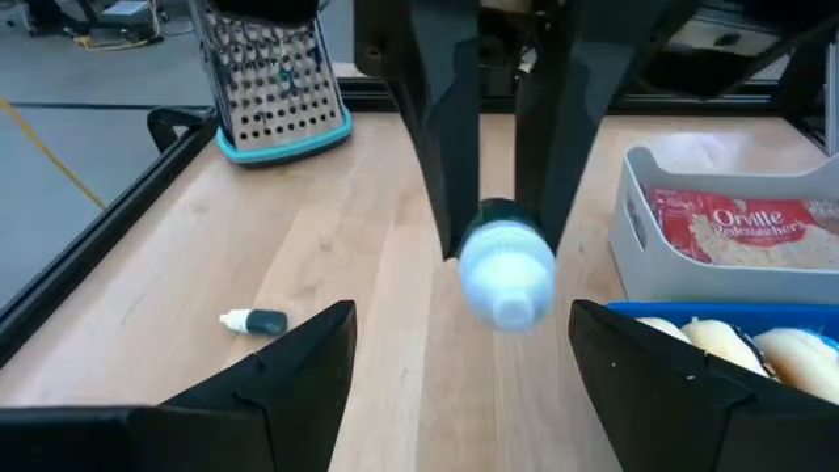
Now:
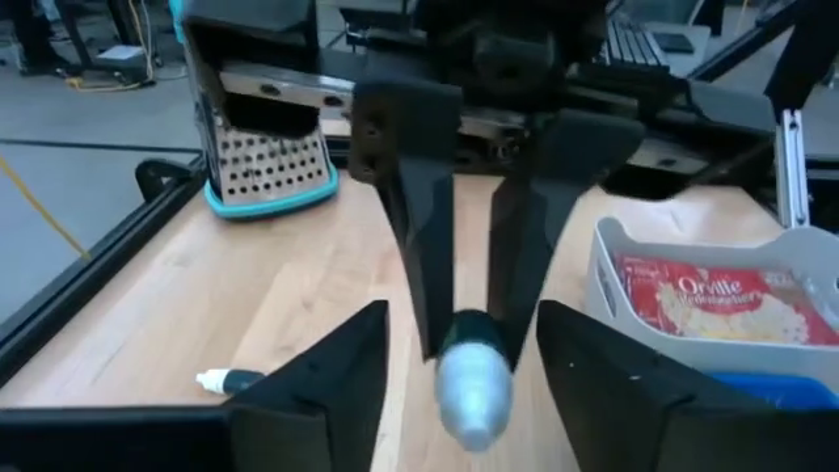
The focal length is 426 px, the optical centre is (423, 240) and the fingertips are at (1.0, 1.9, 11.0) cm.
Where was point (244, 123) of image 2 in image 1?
[237, 11]
